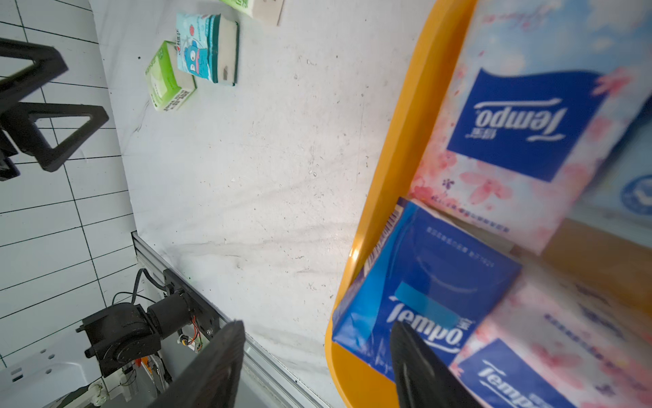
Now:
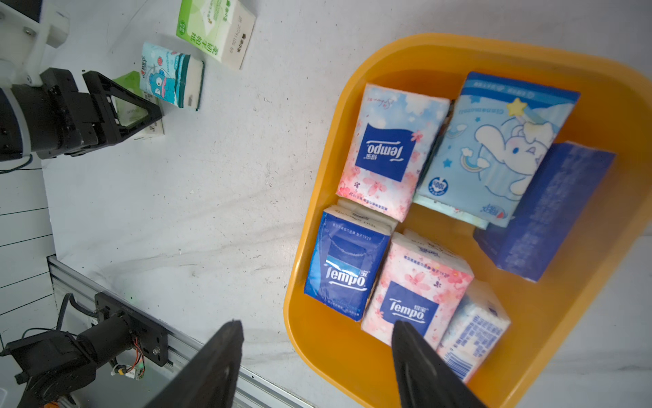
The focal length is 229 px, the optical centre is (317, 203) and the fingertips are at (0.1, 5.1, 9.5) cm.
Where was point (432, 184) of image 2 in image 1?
[635, 190]
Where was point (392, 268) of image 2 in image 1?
[509, 321]
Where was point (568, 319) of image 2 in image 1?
out of view
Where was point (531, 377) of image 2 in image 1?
out of view
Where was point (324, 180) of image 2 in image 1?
[390, 171]
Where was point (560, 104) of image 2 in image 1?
out of view
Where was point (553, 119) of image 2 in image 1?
out of view
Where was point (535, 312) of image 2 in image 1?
out of view
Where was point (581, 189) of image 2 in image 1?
out of view
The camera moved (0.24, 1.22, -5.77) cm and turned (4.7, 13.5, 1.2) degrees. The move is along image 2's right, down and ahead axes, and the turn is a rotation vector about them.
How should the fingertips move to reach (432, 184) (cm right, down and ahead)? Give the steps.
Same point in image 1: (635, 190)
Lens distortion: small
Without the rotation = (635, 190) rotated by (-4.7, -13.5, -1.2) degrees = (514, 205)
Parallax in x = 514 - 432 = 82 px
Pixels from centre = 514 - 317 = 197 px
Depth = (focal length * move right - pixels from centre * move ahead) / parallax = (229 * 0.24 - 197 * (-5.77)) / 82 = (54.96 - (-1136.69)) / 82 = 1191.65 / 82 = 14.5 cm
Right of the camera = (x - centre x) * depth / focal length = (432 - 317) * 14.5 / 229 = 7.3 cm
Down from the camera = (y - centre y) * depth / focal length = (184 - 203) * 14.5 / 229 = -1.2 cm
Offset = (right, down, depth) - fingertips = (7.3, -1.2, 14.5) - (0.1, 5.1, 9.5) = (7.2, -6.3, 5.0) cm
Between the fingers? no
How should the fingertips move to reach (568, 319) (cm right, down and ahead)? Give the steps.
Same point in image 1: out of view, so can't triangulate
Estimated depth ~ 12.2 cm
Right of the camera ~ 13.4 cm
Down from the camera ~ 5.8 cm
Offset = (right, down, depth) - fingertips = (13.4, 5.8, 12.2) - (0.1, 5.1, 9.5) = (13.3, 0.7, 2.7) cm
Between the fingers? no
